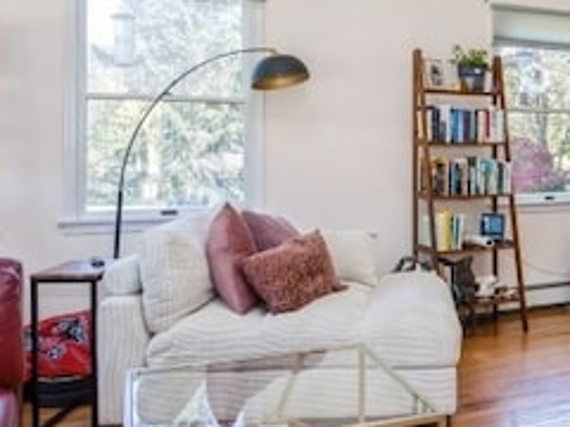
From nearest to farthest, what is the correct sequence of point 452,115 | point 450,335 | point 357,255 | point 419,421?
point 419,421 → point 450,335 → point 357,255 → point 452,115

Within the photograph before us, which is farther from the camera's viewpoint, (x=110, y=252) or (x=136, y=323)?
(x=110, y=252)

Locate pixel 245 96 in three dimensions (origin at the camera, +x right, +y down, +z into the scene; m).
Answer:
(-0.20, -0.67, 4.16)

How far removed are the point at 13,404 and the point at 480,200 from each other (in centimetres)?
303

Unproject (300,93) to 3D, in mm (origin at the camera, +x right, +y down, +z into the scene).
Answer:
(101, -696, 4182)

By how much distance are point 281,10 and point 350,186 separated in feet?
3.60

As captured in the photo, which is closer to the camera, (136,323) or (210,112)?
(136,323)

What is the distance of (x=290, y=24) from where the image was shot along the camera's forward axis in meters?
4.14

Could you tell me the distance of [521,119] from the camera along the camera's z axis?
4666mm

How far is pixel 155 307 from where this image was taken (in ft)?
9.99

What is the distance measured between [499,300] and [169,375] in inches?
100

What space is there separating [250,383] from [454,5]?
295 centimetres

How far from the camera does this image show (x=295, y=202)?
4.24 meters

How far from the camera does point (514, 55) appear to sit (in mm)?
4581

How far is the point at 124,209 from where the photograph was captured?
4.08 metres

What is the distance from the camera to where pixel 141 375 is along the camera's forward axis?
2298 millimetres

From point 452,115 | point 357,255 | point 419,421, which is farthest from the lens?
point 452,115

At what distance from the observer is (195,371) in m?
2.39

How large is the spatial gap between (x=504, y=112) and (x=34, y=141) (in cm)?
258

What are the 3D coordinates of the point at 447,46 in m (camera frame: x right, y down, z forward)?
(1.02, -1.07, 4.38)

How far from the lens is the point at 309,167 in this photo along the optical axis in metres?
4.24

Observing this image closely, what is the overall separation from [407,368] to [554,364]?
1117 mm

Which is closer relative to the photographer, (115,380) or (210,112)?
(115,380)
